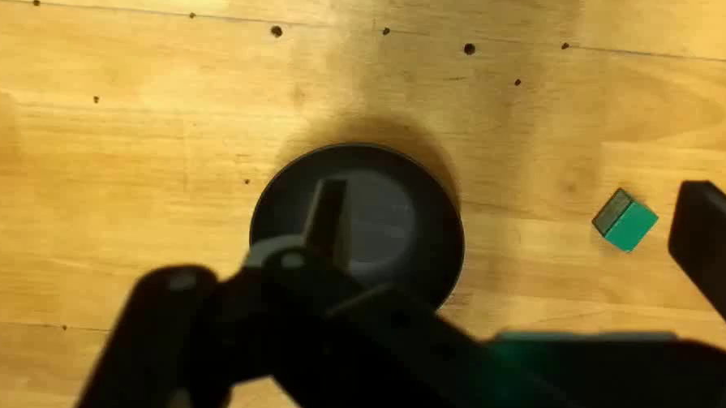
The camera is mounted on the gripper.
How far away does the bowl near (404, 205) sit from the point where this was shot? 52.2cm
Report the depth value at the point at (209, 82). 52.0cm
Length of the straight line joining the bowl near (404, 205) and the point at (298, 54)? 15.8cm
For my depth test, please say which of the point at (693, 27) and the point at (172, 202) is the farther object. the point at (172, 202)
Depth to the point at (298, 54), please. 50.4cm
